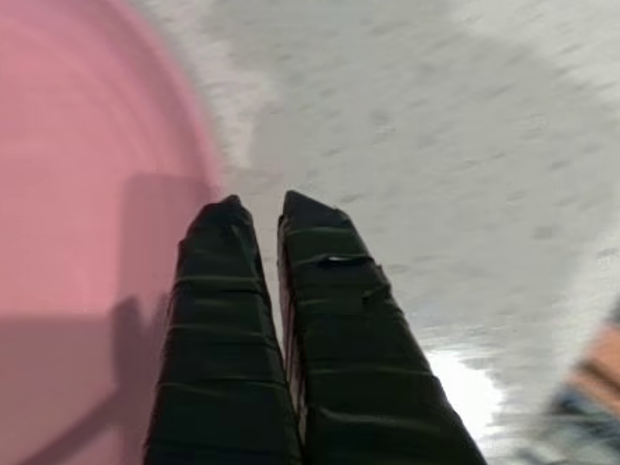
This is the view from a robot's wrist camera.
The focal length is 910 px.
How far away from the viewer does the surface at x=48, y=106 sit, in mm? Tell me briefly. From where the picture was taken, the surface at x=48, y=106 is about 255 mm away.
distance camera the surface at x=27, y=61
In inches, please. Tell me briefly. In camera coordinates, the surface at x=27, y=61 has a depth of 10.1 in.
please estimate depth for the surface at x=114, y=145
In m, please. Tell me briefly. The estimated depth of the surface at x=114, y=145 from the camera is 0.253 m.
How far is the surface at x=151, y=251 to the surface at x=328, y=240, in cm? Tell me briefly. distance from the surface at x=151, y=251 to the surface at x=328, y=240 is roughly 13.3 cm
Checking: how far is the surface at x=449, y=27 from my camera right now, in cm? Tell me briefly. The camera is separated from the surface at x=449, y=27 by 28.1 cm.
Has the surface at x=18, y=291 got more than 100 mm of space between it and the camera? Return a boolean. true
